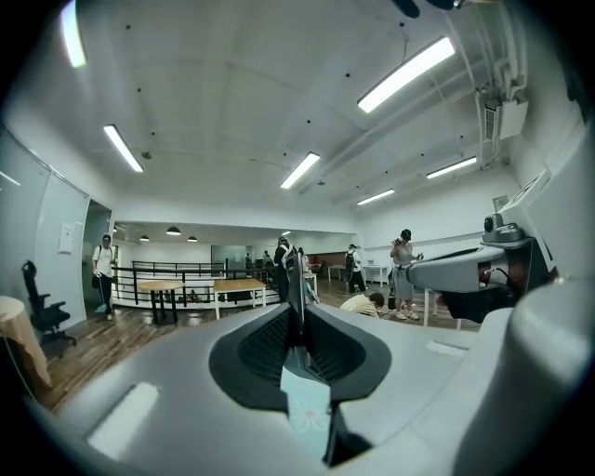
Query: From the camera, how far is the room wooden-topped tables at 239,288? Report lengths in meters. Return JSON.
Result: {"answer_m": 2.42}
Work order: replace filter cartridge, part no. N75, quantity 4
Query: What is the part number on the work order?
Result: N75
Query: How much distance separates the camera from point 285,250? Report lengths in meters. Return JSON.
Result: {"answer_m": 3.02}
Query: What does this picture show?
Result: It shows a fisheye view past a dark gripper into a bright room with several people, some tables and a black railing.
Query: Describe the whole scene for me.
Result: A wide fisheye view shows a large room with white walls, a wooden floor and bright strip lights on the ceiling. Several people are standing around, and one is crouched low near a table. A dark gripper is in the foreground over a pale surface, with tables and a black railing further back.
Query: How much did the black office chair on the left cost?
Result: Can't tell from the photo.
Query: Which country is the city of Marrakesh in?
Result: Marrakesh is in Morocco.
